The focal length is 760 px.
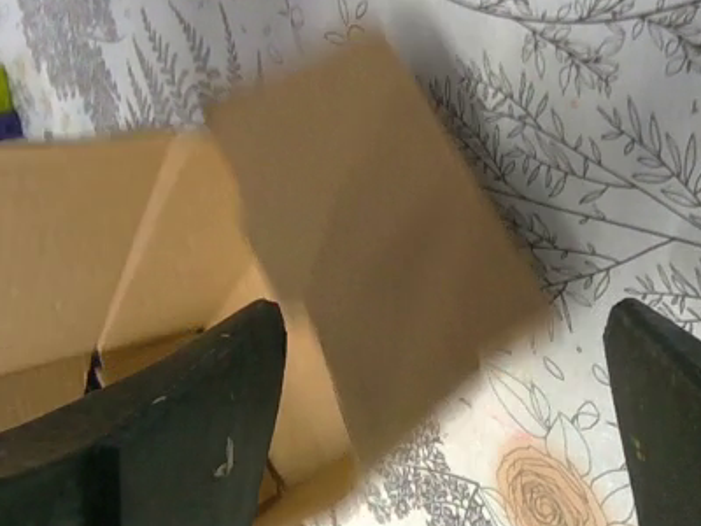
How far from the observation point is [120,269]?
0.283 meters

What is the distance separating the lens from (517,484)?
0.736ft

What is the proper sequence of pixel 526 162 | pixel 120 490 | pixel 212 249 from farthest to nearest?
pixel 212 249, pixel 526 162, pixel 120 490

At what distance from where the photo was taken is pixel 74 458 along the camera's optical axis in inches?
2.98

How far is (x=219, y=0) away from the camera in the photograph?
0.911ft

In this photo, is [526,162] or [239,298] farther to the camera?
[239,298]

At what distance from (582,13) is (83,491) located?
0.133 metres

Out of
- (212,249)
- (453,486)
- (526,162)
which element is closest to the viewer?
(526,162)

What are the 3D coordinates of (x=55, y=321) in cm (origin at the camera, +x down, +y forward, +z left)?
(2.1, 30.3, 10.9)

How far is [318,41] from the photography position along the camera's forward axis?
0.776 feet

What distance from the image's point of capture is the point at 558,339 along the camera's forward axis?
191mm

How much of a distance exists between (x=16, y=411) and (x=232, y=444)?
258mm

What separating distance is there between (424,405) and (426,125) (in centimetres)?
6.8

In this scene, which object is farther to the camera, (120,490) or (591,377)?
(591,377)

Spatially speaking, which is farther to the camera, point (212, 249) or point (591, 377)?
point (212, 249)

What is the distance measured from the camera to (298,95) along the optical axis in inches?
7.30

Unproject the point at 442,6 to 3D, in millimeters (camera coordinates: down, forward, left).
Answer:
(-65, 188, -24)

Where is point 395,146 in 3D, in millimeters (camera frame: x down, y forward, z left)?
(-29, 184, -11)

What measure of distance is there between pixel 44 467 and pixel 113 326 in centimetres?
27.0

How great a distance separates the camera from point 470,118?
19.3 cm

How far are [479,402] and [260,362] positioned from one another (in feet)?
0.368

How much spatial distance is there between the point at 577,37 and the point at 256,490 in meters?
0.111

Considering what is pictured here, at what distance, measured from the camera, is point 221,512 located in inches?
4.39
